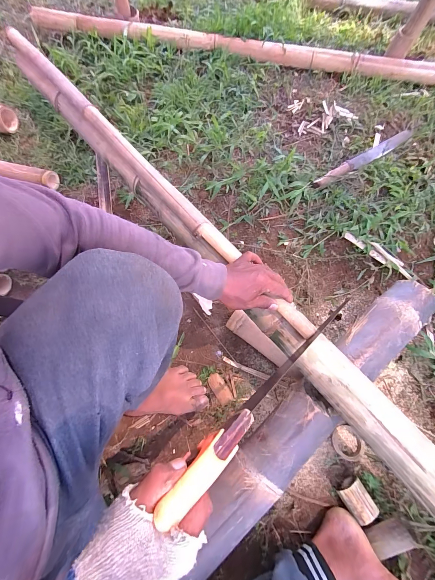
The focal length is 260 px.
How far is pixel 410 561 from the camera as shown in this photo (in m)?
0.51

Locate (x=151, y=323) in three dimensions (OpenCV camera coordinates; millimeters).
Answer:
(-67, 34, 267)

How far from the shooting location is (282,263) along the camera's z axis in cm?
74.1

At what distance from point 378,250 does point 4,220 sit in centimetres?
83.6

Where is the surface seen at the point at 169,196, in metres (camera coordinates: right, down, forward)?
(-0.100, -0.197, 0.553)

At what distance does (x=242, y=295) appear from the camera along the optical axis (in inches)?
16.40

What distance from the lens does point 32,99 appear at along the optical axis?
3.140 ft

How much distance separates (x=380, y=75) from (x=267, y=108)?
0.51 metres

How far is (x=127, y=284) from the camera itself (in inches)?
9.75

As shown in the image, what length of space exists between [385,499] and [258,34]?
61.13 inches

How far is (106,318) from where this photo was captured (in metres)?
0.24

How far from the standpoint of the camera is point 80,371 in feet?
0.86

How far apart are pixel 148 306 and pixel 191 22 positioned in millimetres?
1457

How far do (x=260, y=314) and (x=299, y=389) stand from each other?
0.17 metres

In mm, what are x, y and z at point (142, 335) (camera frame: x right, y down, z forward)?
(-75, 46, 263)

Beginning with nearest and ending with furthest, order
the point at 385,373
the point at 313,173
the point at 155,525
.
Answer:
the point at 155,525
the point at 385,373
the point at 313,173

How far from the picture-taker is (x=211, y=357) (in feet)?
2.10

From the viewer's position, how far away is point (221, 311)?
688 millimetres

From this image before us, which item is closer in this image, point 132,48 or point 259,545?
point 259,545

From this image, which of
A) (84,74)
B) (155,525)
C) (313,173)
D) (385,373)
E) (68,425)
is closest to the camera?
(155,525)

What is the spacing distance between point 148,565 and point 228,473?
0.25 m

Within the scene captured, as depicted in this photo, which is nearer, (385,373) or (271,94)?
(385,373)

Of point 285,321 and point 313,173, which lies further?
point 313,173
